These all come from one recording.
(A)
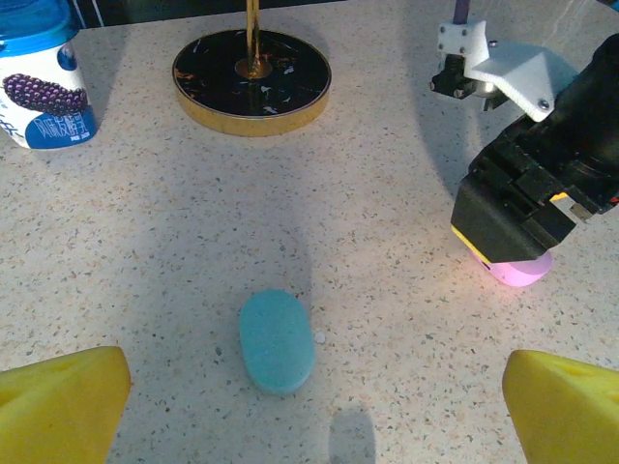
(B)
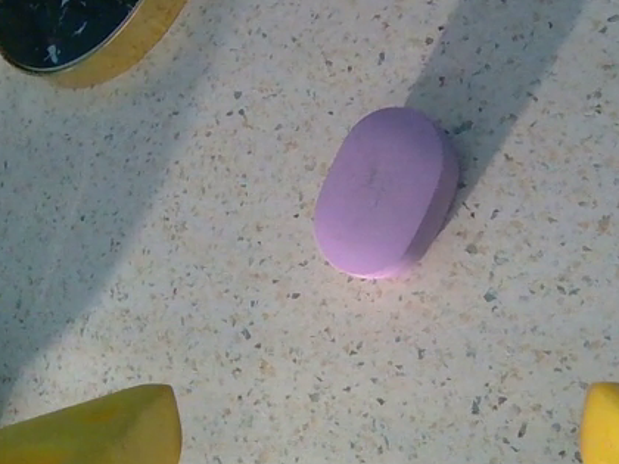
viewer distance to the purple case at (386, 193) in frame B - 18.8cm.
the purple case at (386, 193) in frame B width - 4.3cm.
